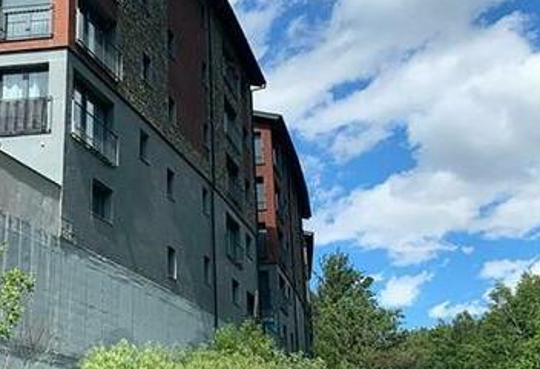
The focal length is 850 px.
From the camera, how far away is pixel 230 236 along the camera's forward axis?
130ft

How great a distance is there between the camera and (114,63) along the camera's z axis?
2729 cm

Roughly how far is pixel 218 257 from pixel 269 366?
40.9ft

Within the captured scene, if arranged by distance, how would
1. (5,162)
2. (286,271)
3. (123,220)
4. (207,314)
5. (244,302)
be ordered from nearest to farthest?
(5,162), (123,220), (207,314), (244,302), (286,271)

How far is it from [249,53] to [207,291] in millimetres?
16111

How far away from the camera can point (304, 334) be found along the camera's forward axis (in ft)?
198

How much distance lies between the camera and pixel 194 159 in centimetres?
3451

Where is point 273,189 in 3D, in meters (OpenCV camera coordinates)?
(0.20, 0.31, 51.50)

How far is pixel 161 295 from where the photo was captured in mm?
28942

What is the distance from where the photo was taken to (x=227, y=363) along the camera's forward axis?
75.5 ft

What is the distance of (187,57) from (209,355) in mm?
15146

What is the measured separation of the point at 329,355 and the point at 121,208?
4055 cm

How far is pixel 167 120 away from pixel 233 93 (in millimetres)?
11571

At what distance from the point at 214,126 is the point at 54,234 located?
16.9 meters

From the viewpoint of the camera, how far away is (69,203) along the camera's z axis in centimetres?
2307

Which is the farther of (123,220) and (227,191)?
(227,191)

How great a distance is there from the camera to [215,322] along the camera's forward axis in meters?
34.9

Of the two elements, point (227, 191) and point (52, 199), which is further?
point (227, 191)

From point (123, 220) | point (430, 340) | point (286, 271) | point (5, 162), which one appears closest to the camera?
point (5, 162)

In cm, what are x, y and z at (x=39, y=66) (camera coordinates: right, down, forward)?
(-656, -333, 2366)

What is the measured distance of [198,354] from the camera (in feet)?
81.5

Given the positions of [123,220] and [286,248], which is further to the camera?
[286,248]

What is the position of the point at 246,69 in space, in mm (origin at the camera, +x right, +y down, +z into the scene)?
(-1349, -6381, 46906)
